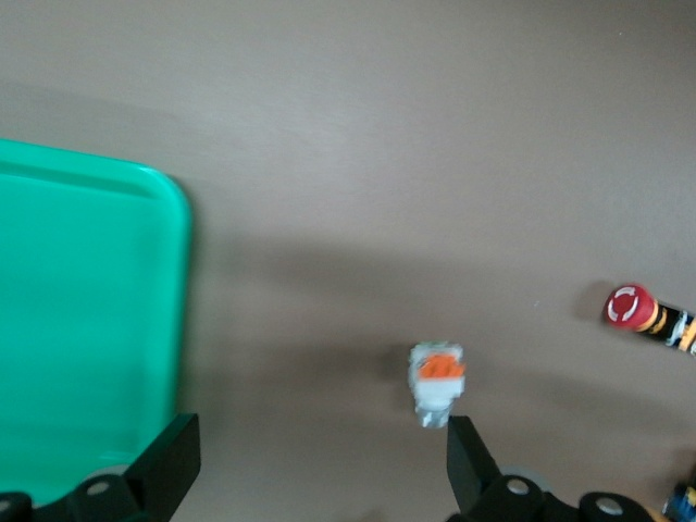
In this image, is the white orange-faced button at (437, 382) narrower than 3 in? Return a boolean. True
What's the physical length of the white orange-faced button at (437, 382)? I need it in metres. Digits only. 0.074
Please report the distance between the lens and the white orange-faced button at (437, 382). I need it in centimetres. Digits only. 35.2
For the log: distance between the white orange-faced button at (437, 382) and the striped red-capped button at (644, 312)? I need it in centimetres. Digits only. 18.1
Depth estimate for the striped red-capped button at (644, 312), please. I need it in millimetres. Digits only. 347
